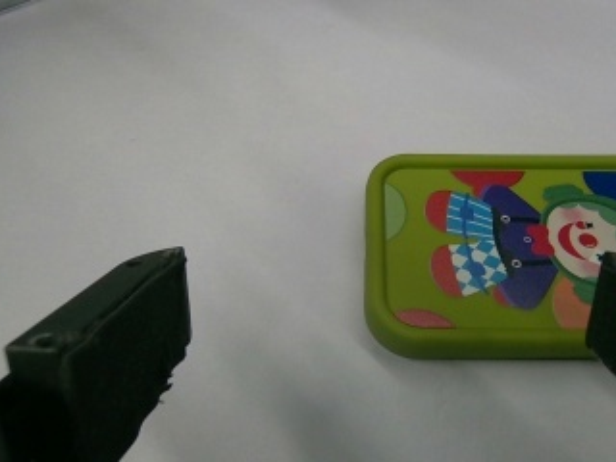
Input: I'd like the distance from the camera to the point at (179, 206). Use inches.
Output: 6.7 inches
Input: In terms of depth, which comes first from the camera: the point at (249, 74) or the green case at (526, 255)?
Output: the green case at (526, 255)
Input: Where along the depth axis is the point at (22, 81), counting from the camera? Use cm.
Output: 23.2 centimetres
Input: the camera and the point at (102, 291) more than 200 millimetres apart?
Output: nope
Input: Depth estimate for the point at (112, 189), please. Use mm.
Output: 180 millimetres
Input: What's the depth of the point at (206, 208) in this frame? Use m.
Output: 0.169 metres
